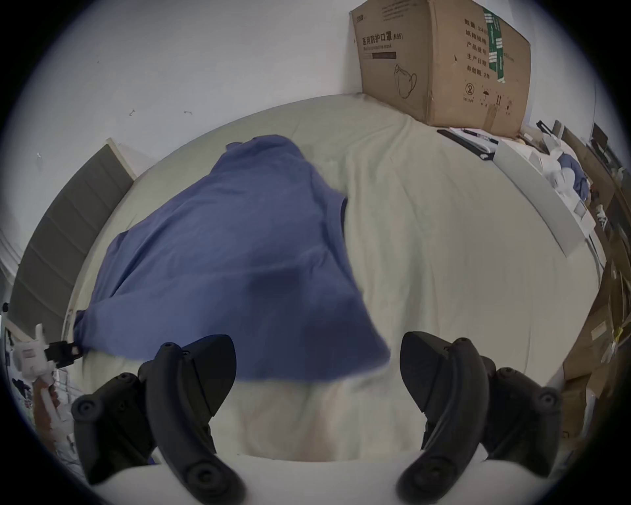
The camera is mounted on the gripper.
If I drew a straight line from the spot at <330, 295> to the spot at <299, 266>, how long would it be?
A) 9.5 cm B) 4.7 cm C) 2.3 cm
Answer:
B) 4.7 cm
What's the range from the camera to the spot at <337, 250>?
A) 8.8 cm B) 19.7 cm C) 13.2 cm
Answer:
B) 19.7 cm
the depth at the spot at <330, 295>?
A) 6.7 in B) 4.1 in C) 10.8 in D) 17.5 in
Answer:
A) 6.7 in
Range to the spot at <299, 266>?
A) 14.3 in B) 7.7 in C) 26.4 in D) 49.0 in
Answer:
B) 7.7 in
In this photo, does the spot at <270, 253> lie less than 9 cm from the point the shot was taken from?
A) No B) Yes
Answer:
A) No
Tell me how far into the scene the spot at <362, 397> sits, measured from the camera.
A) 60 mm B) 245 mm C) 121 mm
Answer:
C) 121 mm
